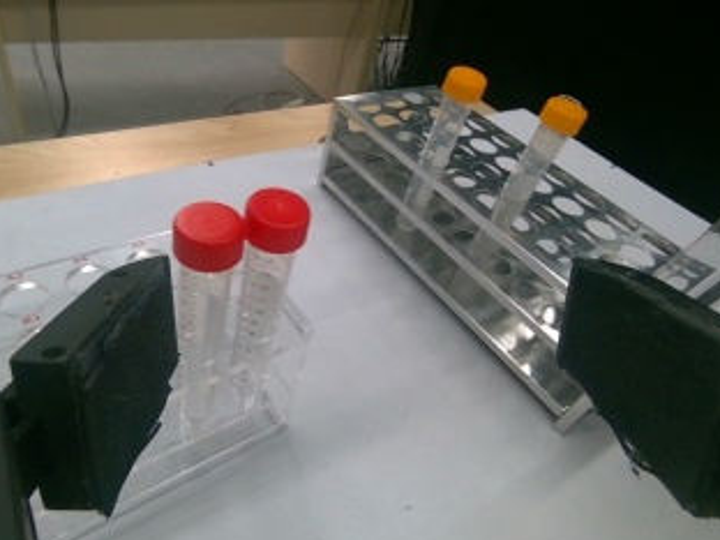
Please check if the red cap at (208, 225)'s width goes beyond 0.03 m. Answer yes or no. no
